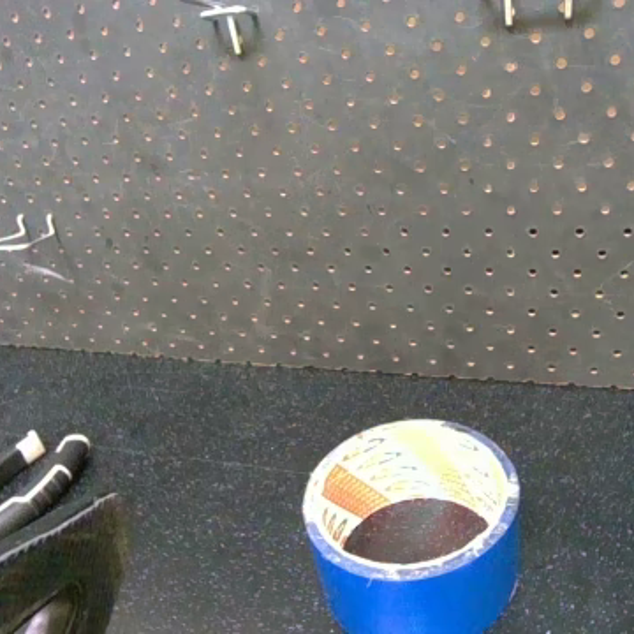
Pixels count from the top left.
Q1. Distance from the jaw tips to the tape roll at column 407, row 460 along the approach axis? Give it in centimeters. Return JSON.
A1. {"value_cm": 13.1}

Q2. Still short of the pegboard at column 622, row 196 after the jaws advance 20 centimeters straight ahead? Return JSON.
A2. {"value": true}

Q3. How far apart sideways are the gripper tips and the pegboard, and in what direction? Give it in centimeters. Return JSON. Use signs: + is right.
A3. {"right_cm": 11.0}

